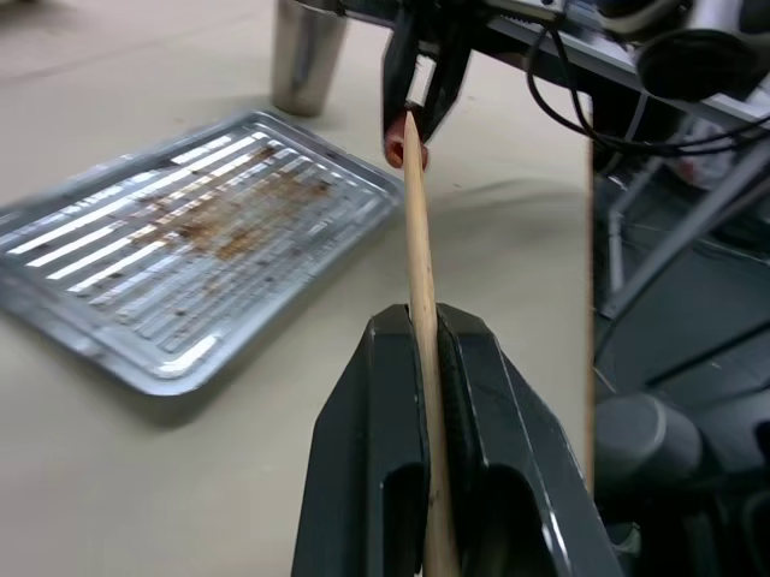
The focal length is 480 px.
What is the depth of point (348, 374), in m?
0.073
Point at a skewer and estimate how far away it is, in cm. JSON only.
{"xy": [416, 228], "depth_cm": 10.6}
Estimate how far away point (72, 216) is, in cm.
23.6
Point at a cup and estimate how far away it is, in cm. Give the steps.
Pixel: (303, 54)
Endpoints: (271, 56), (337, 60)
Size in the image = √((337 − 271)² + (60 − 56)²) = 66 px
True size ≈ 5.2 cm
Depth = focal length × true size ÷ size in the image = 480 × 5.2 ÷ 66 = 37.8 cm
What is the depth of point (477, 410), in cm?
6.3
